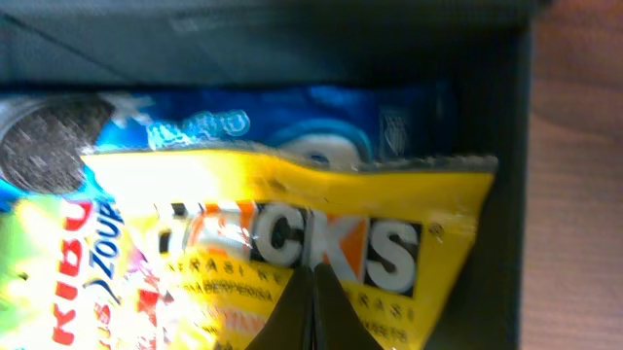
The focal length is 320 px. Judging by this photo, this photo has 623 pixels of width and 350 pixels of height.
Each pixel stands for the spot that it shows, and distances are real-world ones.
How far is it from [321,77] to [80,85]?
0.271ft

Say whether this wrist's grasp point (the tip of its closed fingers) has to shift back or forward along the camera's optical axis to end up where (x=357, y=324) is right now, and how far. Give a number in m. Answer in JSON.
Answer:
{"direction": "back", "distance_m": 0.031}

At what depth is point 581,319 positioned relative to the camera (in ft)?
0.463

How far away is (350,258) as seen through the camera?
8.8 centimetres

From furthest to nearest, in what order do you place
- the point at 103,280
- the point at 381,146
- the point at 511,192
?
the point at 103,280, the point at 381,146, the point at 511,192

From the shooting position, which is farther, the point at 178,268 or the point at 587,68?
the point at 587,68

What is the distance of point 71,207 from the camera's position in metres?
0.135

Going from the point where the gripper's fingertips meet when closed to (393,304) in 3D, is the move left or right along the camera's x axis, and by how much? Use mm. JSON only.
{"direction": "right", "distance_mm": 23}

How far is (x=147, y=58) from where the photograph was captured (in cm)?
8.8

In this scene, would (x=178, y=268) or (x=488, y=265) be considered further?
(x=178, y=268)

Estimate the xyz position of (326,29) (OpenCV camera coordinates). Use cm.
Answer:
(0.4, -3.3, 7.2)

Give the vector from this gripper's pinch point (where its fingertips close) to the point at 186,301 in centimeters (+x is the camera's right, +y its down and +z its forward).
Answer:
(-3.9, 0.6, 0.5)

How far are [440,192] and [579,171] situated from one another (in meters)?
0.109

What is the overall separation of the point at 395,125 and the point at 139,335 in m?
0.127

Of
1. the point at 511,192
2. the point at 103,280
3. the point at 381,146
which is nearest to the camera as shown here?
the point at 511,192

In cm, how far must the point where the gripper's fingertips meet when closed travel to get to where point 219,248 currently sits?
2.9

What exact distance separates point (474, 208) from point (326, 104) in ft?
0.165

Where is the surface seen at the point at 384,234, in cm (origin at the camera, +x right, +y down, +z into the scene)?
(2.1, 1.7, 8.6)

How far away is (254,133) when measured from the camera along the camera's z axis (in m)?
0.095

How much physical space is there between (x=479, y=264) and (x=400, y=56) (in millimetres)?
57

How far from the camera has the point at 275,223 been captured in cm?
9.3

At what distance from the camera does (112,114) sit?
100 millimetres

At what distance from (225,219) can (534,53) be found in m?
0.151

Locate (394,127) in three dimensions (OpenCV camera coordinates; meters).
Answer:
(0.026, -0.014, 0.096)

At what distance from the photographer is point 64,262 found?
0.136 meters

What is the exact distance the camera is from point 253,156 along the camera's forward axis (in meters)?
0.084

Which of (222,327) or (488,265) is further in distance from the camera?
(222,327)
